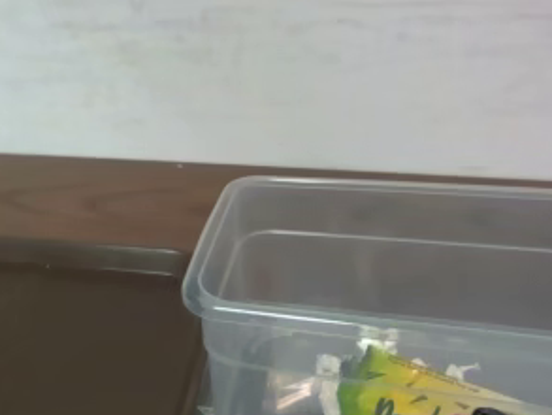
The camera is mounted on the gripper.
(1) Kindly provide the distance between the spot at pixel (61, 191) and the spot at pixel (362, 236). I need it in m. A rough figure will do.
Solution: 0.33 m
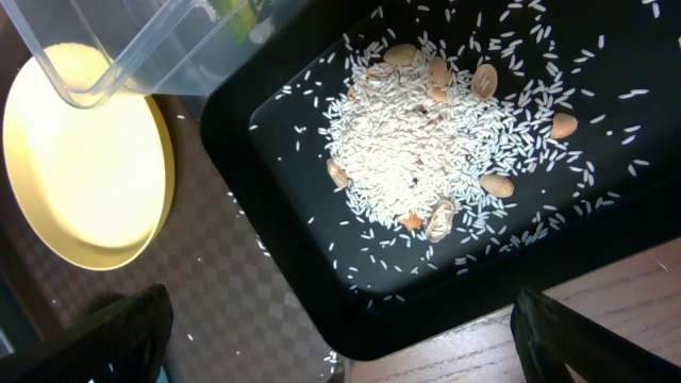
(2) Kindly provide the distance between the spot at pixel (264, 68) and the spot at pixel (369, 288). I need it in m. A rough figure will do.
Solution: 0.16 m
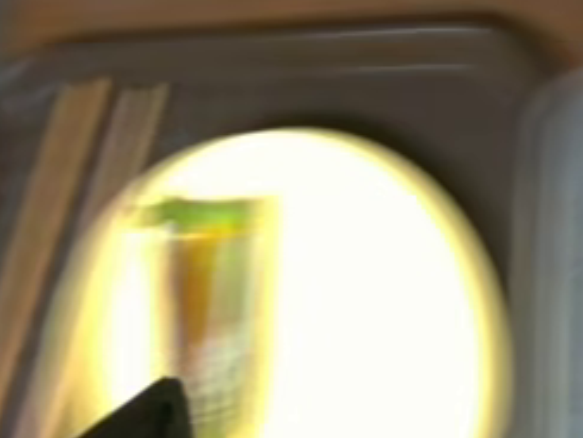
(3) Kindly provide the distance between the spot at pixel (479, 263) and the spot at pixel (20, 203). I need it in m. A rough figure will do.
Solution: 0.23 m
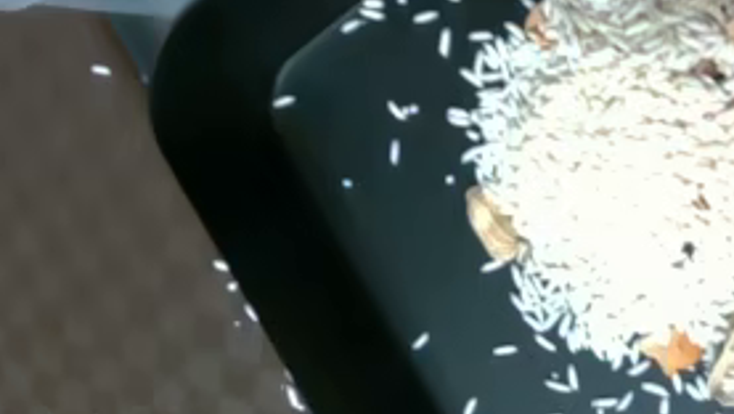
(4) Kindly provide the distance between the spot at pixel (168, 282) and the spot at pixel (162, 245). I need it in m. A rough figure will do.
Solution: 0.01 m
